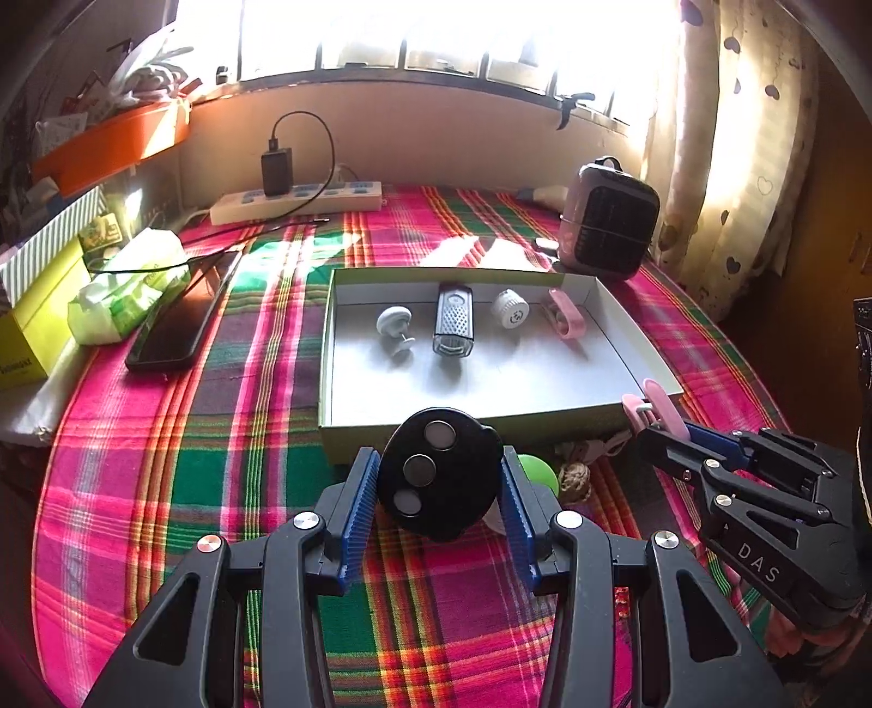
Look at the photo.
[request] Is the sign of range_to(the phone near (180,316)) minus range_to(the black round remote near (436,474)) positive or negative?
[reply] positive
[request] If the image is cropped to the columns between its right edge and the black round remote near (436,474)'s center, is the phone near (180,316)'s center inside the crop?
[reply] no
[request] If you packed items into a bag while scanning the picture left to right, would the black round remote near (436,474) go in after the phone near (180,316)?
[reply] yes
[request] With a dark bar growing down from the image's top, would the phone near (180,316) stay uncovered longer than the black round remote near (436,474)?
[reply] no
